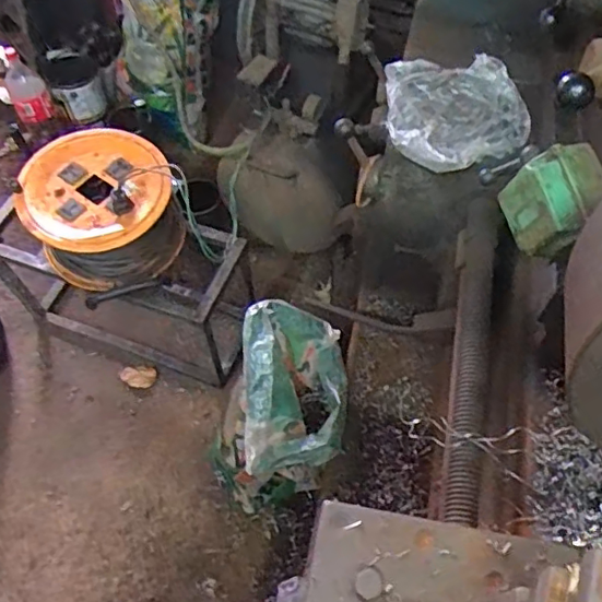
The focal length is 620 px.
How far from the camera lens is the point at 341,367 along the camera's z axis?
1068 millimetres

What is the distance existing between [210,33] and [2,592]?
4.772 ft

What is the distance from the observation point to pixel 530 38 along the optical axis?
965 mm

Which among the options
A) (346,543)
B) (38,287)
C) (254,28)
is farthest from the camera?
(38,287)

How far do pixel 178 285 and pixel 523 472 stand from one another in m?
1.08

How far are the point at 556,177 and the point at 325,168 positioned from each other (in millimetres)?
734

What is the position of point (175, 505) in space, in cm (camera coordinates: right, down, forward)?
(-27.0, 44.5, 135.9)

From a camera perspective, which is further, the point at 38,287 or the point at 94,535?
the point at 38,287

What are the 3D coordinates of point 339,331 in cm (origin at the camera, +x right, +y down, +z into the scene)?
(7.0, 5.5, 110.1)

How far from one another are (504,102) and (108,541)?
115.0 centimetres

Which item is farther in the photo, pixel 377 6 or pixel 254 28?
pixel 377 6

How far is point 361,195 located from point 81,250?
509mm

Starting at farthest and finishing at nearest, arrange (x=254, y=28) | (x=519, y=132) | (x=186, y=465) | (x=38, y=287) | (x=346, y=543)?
(x=38, y=287)
(x=186, y=465)
(x=254, y=28)
(x=519, y=132)
(x=346, y=543)

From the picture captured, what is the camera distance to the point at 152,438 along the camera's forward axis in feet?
4.74

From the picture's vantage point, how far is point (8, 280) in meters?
1.51

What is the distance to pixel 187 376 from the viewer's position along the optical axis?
4.890 ft

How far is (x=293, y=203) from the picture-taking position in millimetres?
1385

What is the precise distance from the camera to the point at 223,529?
133.4cm

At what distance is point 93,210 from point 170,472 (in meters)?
0.61

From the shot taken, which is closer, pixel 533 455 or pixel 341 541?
pixel 341 541

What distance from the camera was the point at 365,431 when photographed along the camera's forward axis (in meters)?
1.08

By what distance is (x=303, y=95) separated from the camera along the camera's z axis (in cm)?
130.2

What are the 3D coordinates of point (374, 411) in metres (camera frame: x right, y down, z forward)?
(0.133, 0.198, 1.101)
